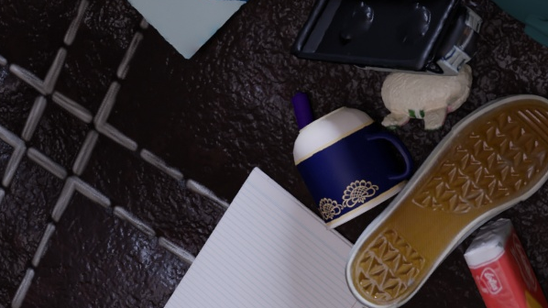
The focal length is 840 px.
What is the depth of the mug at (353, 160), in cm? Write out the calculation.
Edge pixels: (299, 92), (360, 215)
Actual size parallel to the image plane ≈ 12.2 cm
Size in the image = √((360 − 299)² + (215 − 92)²) = 137 px
Depth = focal length × actual size / size in the image = 840 × 12.2 / 137 = 74.8 cm
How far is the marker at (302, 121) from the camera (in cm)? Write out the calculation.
Edge pixels: (299, 92), (326, 218)
Actual size parallel to the image plane ≈ 12.4 cm
Size in the image = √((326 − 299)² + (218 − 92)²) = 129 px
Depth = focal length × actual size / size in the image = 840 × 12.4 / 129 = 80.7 cm
